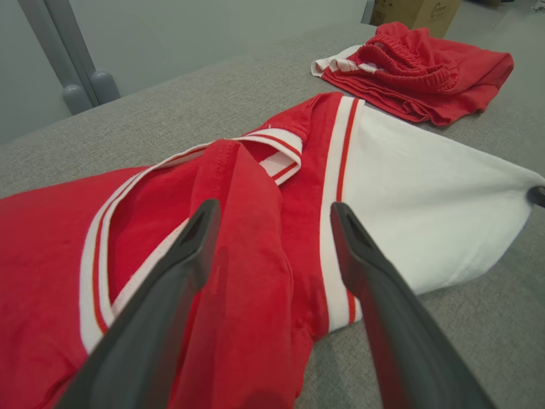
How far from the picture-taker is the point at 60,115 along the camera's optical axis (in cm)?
47.6

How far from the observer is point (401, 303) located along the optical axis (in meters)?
0.070

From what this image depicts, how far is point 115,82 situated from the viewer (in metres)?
0.523

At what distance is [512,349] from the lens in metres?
0.151

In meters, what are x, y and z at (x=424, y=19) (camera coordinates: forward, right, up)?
(0.811, 0.459, 0.558)

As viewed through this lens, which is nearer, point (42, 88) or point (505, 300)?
point (505, 300)

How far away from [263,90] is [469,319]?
228mm

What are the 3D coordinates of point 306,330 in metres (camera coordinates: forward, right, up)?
(0.140, 0.017, -0.062)

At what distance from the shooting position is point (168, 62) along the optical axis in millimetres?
570

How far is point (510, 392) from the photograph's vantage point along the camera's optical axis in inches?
5.45

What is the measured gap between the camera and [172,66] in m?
0.582

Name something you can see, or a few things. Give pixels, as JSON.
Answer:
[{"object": "cardboard box", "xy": [416, 12]}]

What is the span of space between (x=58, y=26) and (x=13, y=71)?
99mm

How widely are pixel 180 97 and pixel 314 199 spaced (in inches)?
5.70

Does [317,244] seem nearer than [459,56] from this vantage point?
Yes

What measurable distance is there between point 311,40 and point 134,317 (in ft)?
1.168

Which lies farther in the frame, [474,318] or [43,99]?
[43,99]

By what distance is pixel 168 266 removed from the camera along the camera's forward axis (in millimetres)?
77
